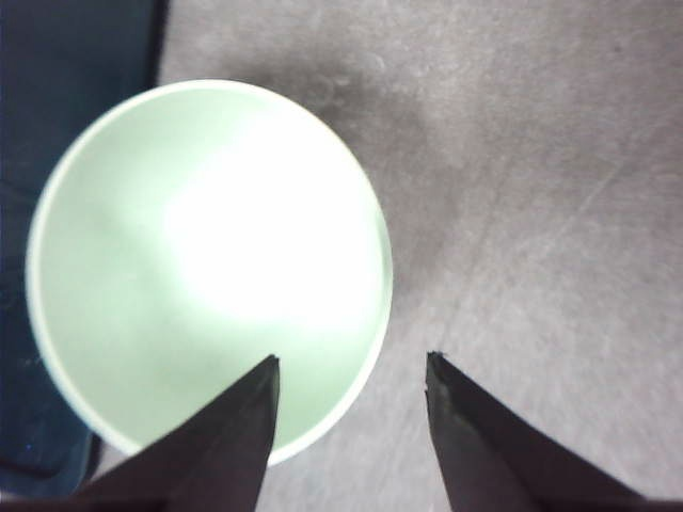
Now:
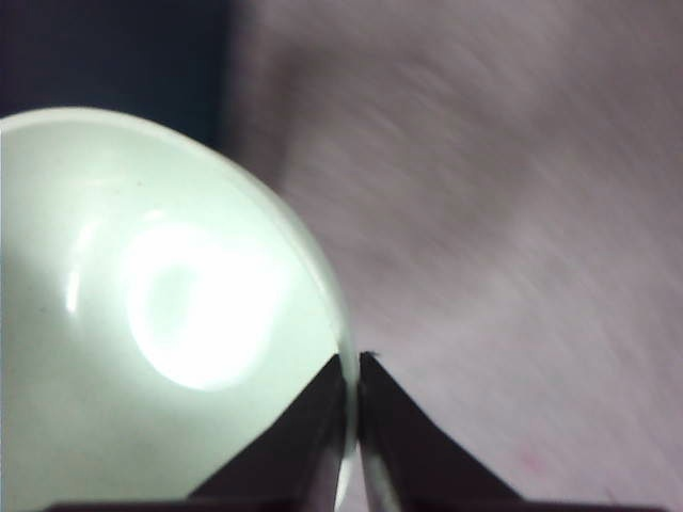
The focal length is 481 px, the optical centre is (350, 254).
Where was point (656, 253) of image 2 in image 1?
[561, 219]
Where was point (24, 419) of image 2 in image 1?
out of view
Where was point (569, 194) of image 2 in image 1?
[466, 168]
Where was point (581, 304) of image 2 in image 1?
[493, 280]
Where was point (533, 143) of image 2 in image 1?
[425, 121]
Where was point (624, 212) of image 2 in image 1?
[523, 181]
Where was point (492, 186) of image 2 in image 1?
[391, 167]
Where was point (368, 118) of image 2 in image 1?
hidden
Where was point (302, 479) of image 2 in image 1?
on the gripper
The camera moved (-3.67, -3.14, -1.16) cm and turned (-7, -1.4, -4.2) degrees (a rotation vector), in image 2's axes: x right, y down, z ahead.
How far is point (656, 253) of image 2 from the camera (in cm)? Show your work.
Same point in image 1: (561, 219)
Lens distortion: small
With the camera's turn undone = (561, 219) rotated by (7, 1.4, 4.2) degrees = (583, 175)
Shift in y = 175 − 253 = -78 px
Pixels from centre = 175 − 254 = -79 px
Depth = (focal length × move down − pixels from centre × move ahead) / shift = (481 × (-3.14) − (-79) × (-1.16)) / (-78) = (-1510.34 − 91.64) / (-78) = -1601.98 / (-78) = 20.5 cm
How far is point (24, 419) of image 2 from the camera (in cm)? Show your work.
Same point in image 1: out of view, so can't triangulate
Estimated depth ≈ 14.7 cm
